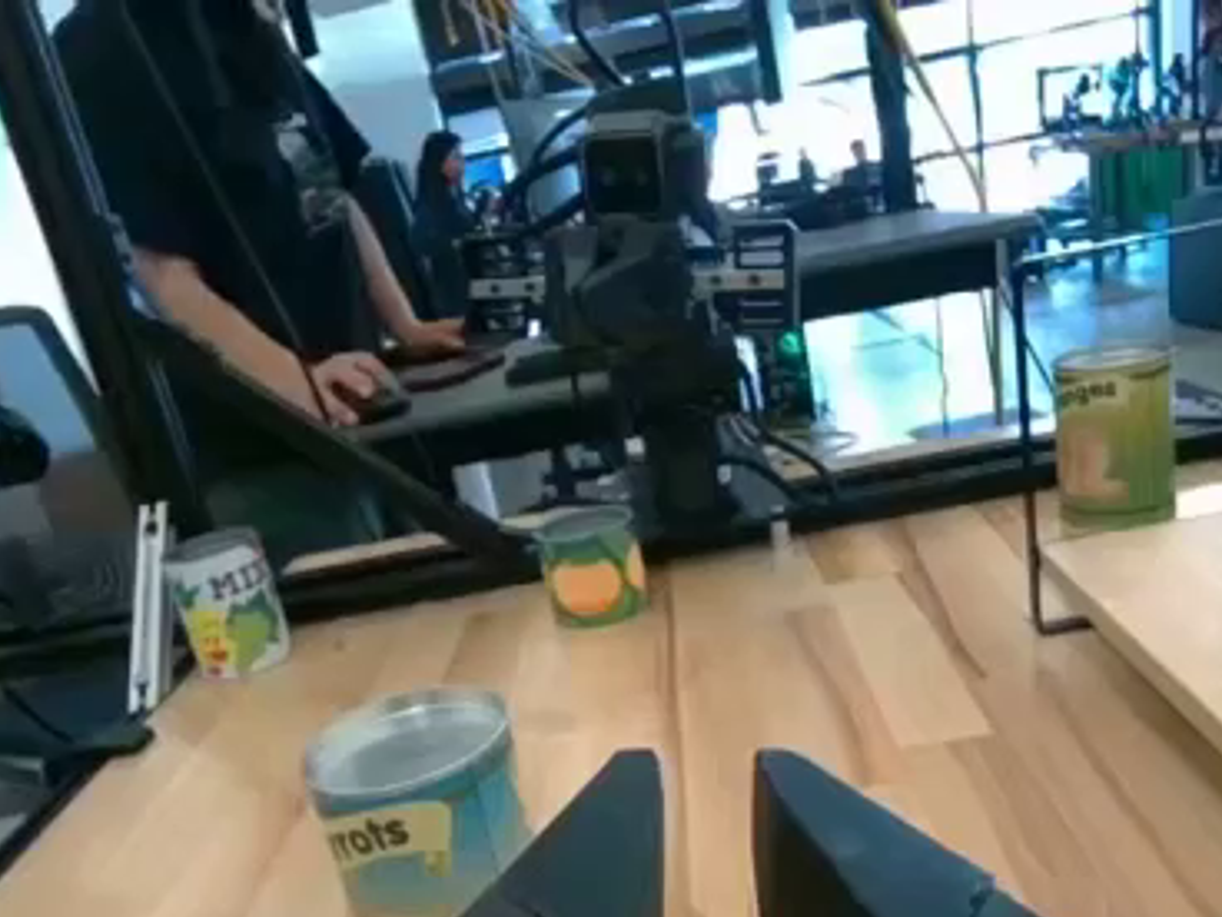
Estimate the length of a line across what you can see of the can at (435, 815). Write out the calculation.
True size ≈ 6.1 cm
Opposite edges: (330, 852), (515, 788)
Apparent size = √((515 − 330)² + (852 − 788)²) = 196 px
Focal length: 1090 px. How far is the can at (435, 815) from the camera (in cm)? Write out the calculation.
Depth = focal length × true size ÷ apparent size = 1090 × 6.1 ÷ 196 = 33.9 cm
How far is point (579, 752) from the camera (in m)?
0.525
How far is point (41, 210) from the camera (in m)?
0.693
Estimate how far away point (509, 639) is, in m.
0.685
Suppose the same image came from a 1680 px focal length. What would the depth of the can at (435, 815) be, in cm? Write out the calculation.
Depth = focal length × true size ÷ apparent size = 1680 × 6.1 ÷ 196 = 52.3 cm
